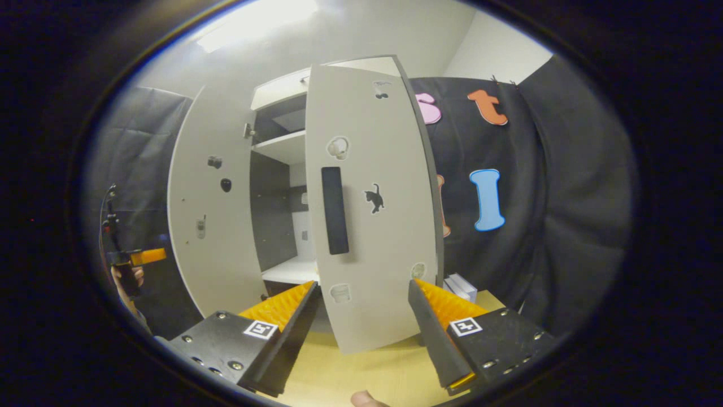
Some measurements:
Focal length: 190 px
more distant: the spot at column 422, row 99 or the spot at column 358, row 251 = spot at column 422, row 99
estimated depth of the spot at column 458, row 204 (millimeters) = 742
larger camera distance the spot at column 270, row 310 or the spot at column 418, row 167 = spot at column 418, row 167
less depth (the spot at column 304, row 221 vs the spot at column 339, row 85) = spot at column 339, row 85
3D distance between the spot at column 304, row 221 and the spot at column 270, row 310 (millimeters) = 671
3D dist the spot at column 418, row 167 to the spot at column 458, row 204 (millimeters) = 493
